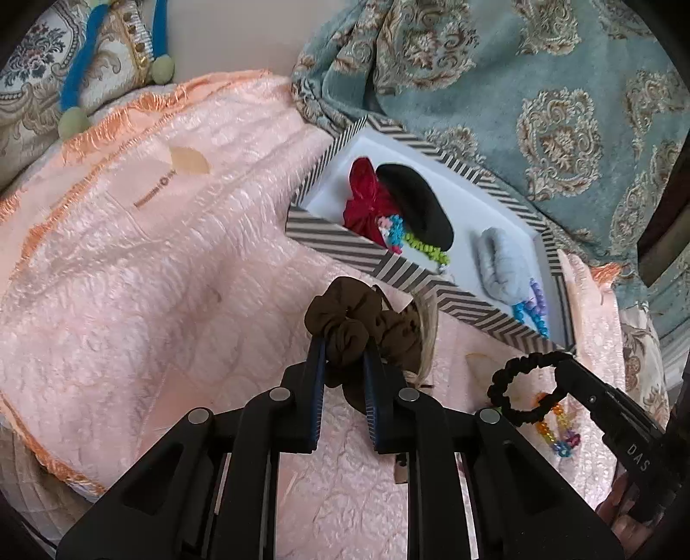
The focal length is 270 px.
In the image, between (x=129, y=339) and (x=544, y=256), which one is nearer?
(x=129, y=339)

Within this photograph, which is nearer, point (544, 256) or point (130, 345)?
point (130, 345)

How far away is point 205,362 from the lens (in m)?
0.14

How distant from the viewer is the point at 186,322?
0.454 ft

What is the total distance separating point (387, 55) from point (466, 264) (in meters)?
0.32

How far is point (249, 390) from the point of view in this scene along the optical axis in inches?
5.41

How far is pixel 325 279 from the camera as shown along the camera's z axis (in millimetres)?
195

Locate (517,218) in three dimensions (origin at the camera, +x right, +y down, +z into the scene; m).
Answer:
(0.270, -0.098, 0.337)

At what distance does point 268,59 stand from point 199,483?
59.5cm

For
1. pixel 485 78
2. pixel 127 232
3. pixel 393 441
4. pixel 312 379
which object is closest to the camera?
pixel 393 441

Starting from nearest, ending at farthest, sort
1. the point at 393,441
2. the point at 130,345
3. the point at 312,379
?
the point at 393,441
the point at 312,379
the point at 130,345

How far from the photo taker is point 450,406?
0.17 meters

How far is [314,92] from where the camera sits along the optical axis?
12.83 inches

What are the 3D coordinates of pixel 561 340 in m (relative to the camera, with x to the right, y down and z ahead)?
(0.257, 0.068, 0.226)

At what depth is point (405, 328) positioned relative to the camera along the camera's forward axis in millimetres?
140

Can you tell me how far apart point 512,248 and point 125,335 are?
0.34 metres

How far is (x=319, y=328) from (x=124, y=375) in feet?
0.40

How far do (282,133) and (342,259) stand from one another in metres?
0.21

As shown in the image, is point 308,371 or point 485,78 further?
point 485,78

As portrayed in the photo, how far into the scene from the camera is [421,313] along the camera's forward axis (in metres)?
0.15

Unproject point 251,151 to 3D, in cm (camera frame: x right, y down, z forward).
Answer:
(-10.2, -14.6, 26.1)

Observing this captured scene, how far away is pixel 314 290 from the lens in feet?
0.62

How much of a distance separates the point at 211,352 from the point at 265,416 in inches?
3.67
